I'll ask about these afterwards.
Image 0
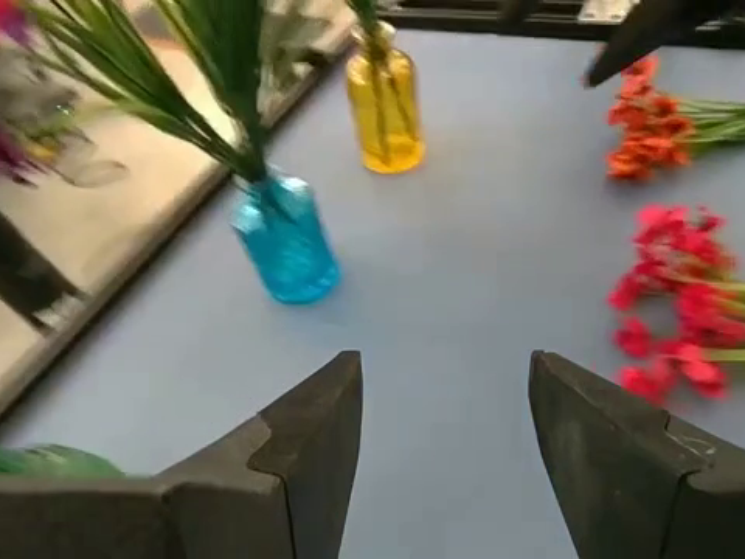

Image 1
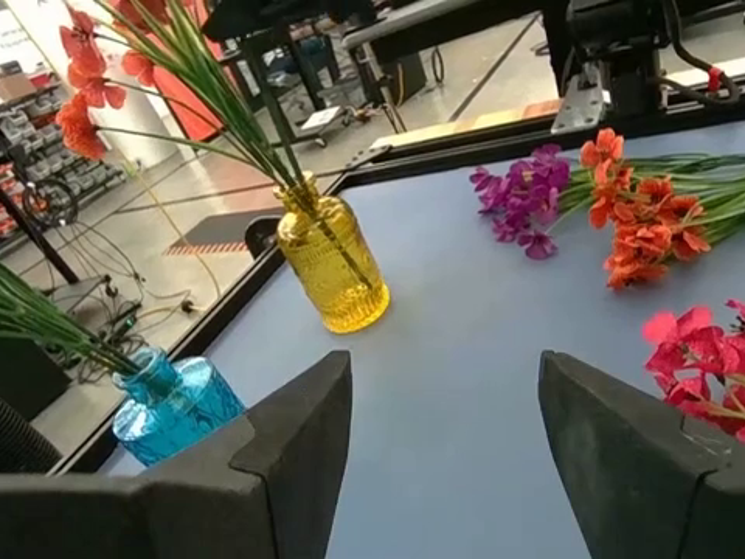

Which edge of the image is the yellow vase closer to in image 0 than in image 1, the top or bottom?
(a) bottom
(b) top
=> b
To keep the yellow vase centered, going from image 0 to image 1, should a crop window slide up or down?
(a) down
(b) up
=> a
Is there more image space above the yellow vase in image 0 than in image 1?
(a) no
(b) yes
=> a
